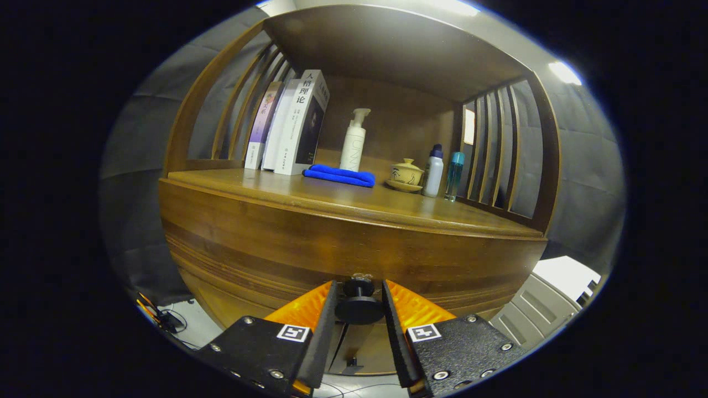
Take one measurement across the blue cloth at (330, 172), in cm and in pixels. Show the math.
Real size ≈ 13.2 cm
Opposite edges: (307, 169), (375, 180)
Apparent size = √((375 − 307)² + (180 − 169)²) = 69 px
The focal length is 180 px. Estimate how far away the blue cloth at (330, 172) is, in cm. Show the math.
Distance from the camera = focal length × real size ÷ apparent size = 180 × 13.2 ÷ 69 = 34.4 cm
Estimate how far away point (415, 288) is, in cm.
15.7
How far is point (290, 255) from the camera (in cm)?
14.5
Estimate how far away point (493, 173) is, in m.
0.297
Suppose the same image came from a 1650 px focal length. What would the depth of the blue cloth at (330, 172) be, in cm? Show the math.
Distance from the camera = focal length × real size ÷ apparent size = 1650 × 13.2 ÷ 69 = 315.7 cm
